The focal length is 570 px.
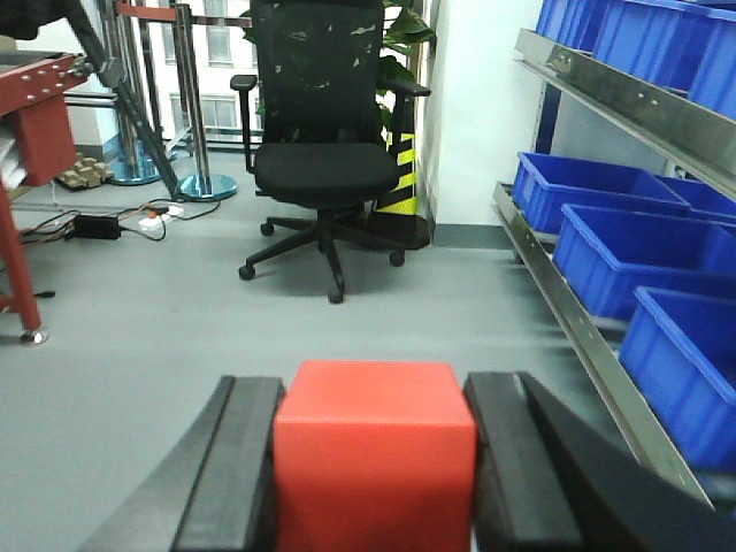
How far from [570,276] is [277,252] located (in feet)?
3.609

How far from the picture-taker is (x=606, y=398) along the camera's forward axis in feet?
3.879

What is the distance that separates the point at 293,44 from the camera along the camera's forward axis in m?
2.170

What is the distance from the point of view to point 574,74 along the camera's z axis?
1493mm

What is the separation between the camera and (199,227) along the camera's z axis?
8.298ft

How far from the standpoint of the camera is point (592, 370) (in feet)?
4.118

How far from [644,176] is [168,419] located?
1.686 meters

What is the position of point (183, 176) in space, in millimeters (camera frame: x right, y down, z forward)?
(-1000, -424, 3071)

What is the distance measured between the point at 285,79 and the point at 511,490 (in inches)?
90.06

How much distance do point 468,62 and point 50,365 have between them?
5.578 feet

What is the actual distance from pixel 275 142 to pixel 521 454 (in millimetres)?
2336

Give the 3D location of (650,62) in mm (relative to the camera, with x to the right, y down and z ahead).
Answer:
(570, -390, 1162)

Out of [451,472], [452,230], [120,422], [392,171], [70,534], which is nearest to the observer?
[451,472]

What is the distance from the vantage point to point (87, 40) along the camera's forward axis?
1.873 metres

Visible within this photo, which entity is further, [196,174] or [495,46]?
[196,174]

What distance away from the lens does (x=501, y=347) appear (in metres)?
1.804

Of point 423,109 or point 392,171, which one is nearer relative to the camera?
point 392,171

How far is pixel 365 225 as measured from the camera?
2.498m

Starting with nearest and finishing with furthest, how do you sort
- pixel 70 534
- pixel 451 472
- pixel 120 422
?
pixel 451 472, pixel 70 534, pixel 120 422

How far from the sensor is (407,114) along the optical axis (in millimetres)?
2188

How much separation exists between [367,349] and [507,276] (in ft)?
2.425

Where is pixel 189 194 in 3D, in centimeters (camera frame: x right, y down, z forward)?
(-87.4, -29.3, 276.7)

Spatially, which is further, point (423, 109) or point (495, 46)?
point (423, 109)
